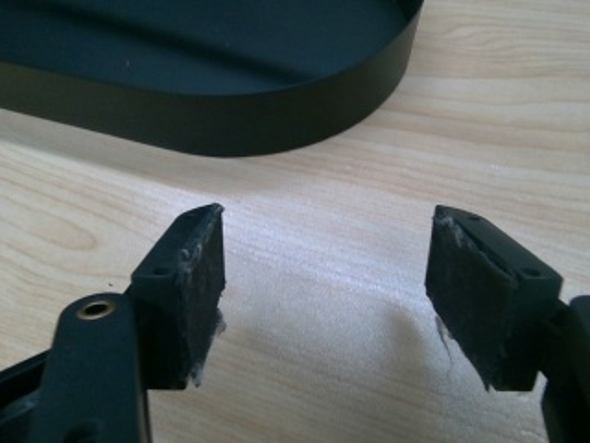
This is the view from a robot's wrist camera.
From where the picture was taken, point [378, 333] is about 11.5 centimetres away.
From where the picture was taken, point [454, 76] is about 17.2 centimetres away.
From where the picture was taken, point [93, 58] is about 18.2 centimetres away.
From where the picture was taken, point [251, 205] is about 14.0 centimetres away.
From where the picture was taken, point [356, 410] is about 10.5 centimetres away.
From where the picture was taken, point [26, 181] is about 14.9 centimetres away.
